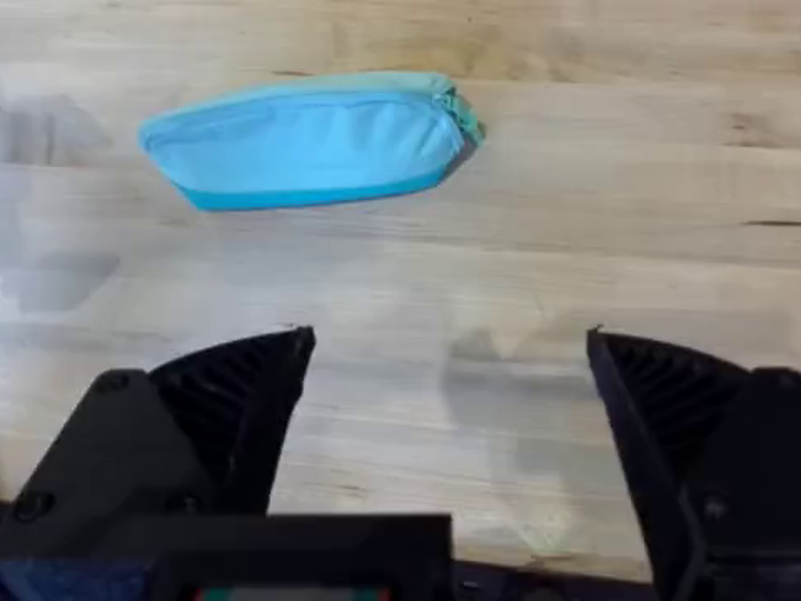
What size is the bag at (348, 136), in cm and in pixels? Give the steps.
Actual size ≈ 24.1 cm
Endpoints: (153, 160), (479, 121)
Size in pixels = sqrt((479 - 153)^2 + (160 - 121)^2) = 328 px
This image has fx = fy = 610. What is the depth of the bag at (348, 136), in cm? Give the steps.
Depth = focal length * actual size / size in pixels = 610 * 24.1 / 328 = 44.8 cm
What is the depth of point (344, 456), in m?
0.48
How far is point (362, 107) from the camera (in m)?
0.42
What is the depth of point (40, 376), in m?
0.52
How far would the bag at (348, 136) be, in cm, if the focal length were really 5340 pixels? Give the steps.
Depth = focal length * actual size / size in pixels = 5340 * 24.1 / 328 = 392.4 cm
